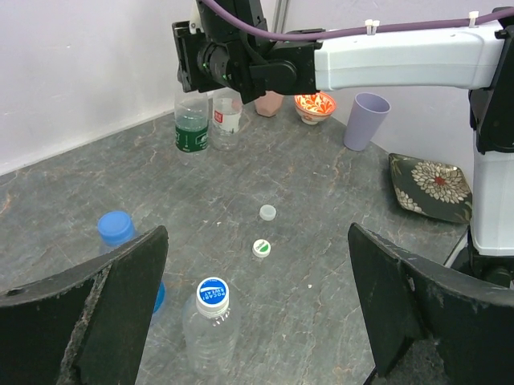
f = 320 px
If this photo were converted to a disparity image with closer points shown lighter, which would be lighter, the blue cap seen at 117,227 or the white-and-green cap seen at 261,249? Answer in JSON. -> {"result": "the blue cap"}
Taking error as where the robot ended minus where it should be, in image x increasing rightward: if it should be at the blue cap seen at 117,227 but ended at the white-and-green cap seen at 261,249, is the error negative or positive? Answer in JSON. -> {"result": "positive"}
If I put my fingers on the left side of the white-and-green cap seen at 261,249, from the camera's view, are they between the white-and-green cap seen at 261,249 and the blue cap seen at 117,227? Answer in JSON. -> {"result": "yes"}
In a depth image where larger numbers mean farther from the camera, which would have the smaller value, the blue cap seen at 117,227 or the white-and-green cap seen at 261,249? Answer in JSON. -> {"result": "the blue cap"}
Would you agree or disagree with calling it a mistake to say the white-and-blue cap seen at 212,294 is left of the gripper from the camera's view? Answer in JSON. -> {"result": "disagree"}
